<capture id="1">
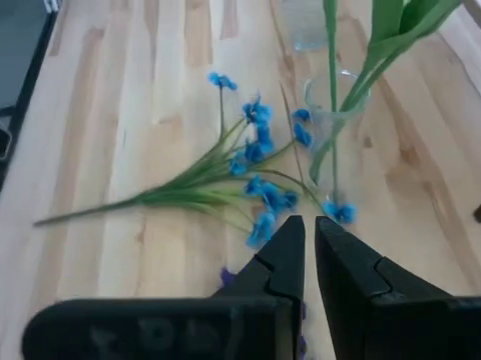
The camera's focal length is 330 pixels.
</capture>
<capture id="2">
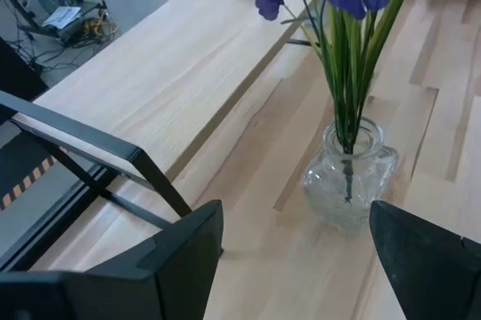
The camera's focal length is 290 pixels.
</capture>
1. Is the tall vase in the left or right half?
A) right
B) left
A) right
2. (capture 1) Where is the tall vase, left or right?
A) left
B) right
B) right
